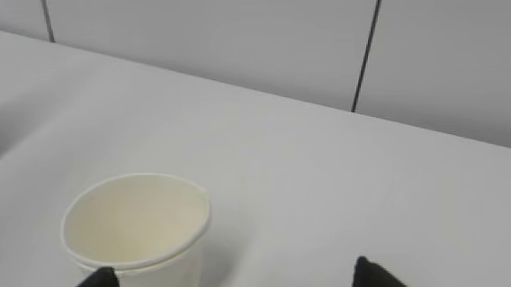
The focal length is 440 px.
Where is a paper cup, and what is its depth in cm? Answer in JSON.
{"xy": [140, 225], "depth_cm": 27.4}
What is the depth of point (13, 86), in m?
0.51
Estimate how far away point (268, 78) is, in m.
0.54
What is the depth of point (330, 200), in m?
0.38
